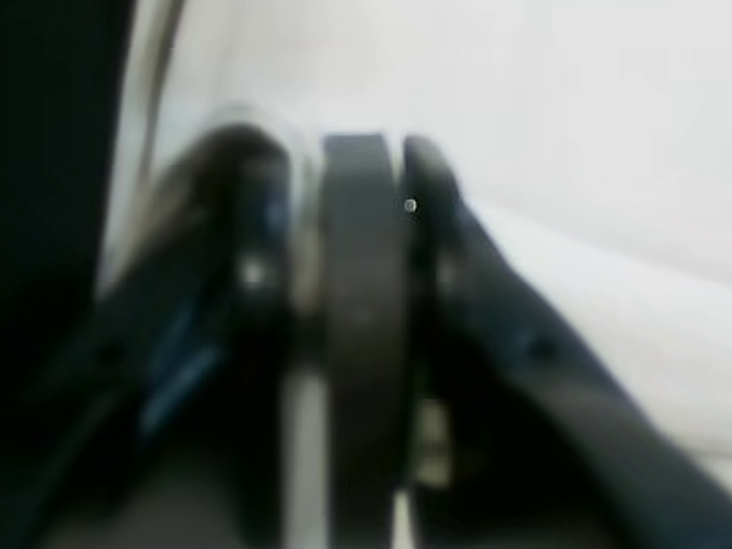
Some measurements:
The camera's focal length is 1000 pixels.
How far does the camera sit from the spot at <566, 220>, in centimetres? 18.1 centimetres
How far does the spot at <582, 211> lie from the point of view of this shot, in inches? 7.2 inches
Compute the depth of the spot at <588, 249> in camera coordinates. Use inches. 7.1 inches
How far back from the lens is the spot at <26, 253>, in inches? 6.3 inches
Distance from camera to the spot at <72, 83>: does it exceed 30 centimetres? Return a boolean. false
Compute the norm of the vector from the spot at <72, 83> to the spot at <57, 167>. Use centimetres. 1.5 centimetres
